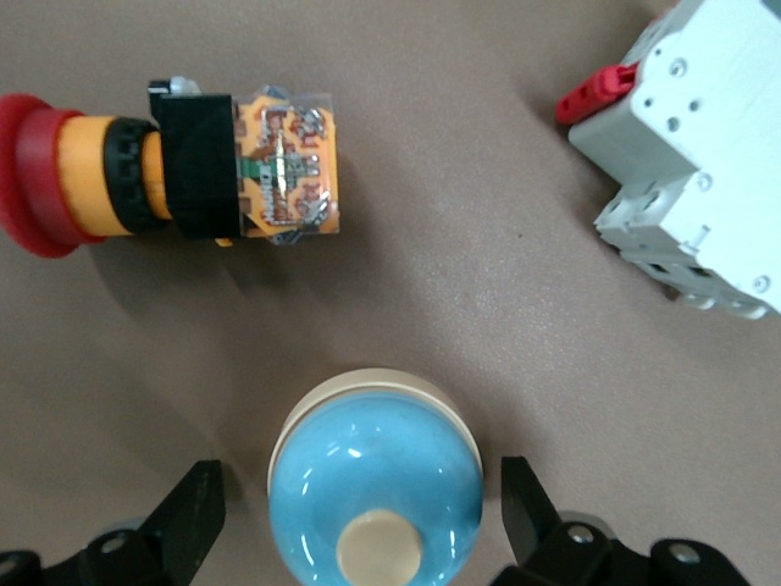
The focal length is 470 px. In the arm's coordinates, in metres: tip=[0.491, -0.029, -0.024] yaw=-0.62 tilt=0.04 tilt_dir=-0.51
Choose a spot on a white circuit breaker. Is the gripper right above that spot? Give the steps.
White circuit breaker: pixel (696, 183)
Spot straight below the gripper: (362, 466)
Offset right in the image ~ 0.080 m
Offset up in the image ~ 0.090 m
Image right, in the arm's axes = (cos(yaw), sin(yaw)) = (cos(-0.62), sin(-0.62)) = (0.814, -0.581)
Image up, in the arm's axes = (-sin(yaw), cos(yaw)) = (0.581, 0.814)
Move = offset right * image right + offset up * image up = 0.080 * (0.814, -0.581) + 0.090 * (0.581, 0.814) = (0.117, 0.027) m
Target = tip + move = (0.491, -0.029) + (0.117, 0.027) = (0.608, -0.002) m
Distance to move = sqrt(0.117**2 + 0.027**2) = 0.120 m
Lined up (within 0.02 m)? 0.120 >= 0.02, so no
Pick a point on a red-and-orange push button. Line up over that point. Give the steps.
Red-and-orange push button: pixel (172, 165)
Spot straight below the gripper: (362, 466)
Offset right in the image ~ -0.041 m
Offset up in the image ~ 0.095 m
Image right, in the arm's axes = (cos(yaw), sin(yaw)) = (cos(-0.62), sin(-0.62)) = (0.814, -0.581)
Image up, in the arm's axes = (-sin(yaw), cos(yaw)) = (0.581, 0.814)
Move = offset right * image right + offset up * image up = -0.041 * (0.814, -0.581) + 0.095 * (0.581, 0.814) = (0.022, 0.101) m
Target = tip + move = (0.491, -0.029) + (0.022, 0.101) = (0.513, 0.072) m
Distance to move = sqrt(0.022**2 + 0.101**2) = 0.103 m
Already lined up (within 0.02 m)? 0.103 >= 0.02, so no
